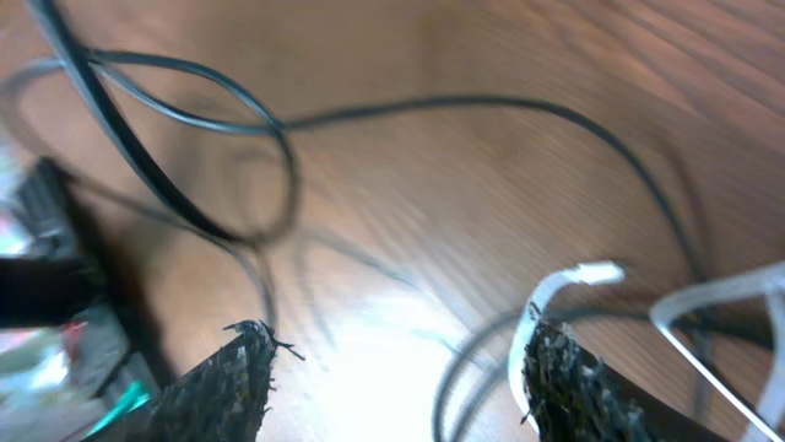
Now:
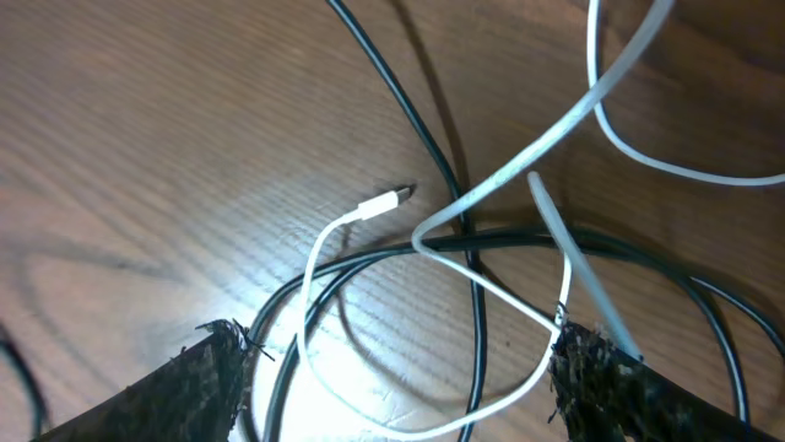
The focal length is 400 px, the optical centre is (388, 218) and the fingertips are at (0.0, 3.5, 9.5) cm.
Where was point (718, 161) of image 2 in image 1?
out of view
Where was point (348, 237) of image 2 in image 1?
[569, 294]
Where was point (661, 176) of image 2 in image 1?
out of view
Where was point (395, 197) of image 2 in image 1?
[612, 266]
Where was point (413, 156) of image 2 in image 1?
[642, 241]
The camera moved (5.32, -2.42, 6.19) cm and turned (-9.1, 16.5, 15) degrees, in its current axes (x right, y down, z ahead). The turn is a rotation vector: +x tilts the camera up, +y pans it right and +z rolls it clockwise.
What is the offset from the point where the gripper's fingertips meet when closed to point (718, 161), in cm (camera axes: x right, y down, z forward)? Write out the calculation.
Same point in image 1: out of view, so can't triangulate
Estimated depth: about 16.4 cm
Right of the camera: about 13.7 cm
Down from the camera: about -2.4 cm
From the fingertips = (right, down, depth) - fingertips = (13.7, -2.4, 16.4) - (0.0, 3.5, 9.5) = (13.7, -5.9, 6.9) cm
Between the fingers? no
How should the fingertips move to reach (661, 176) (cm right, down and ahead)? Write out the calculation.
Same point in image 1: out of view, so can't triangulate
Estimated depth: about 16.7 cm
Right of the camera: about 11.6 cm
Down from the camera: about -1.8 cm
From the fingertips = (right, down, depth) - fingertips = (11.6, -1.8, 16.7) - (0.0, 3.5, 9.5) = (11.6, -5.3, 7.2) cm
Between the fingers? no
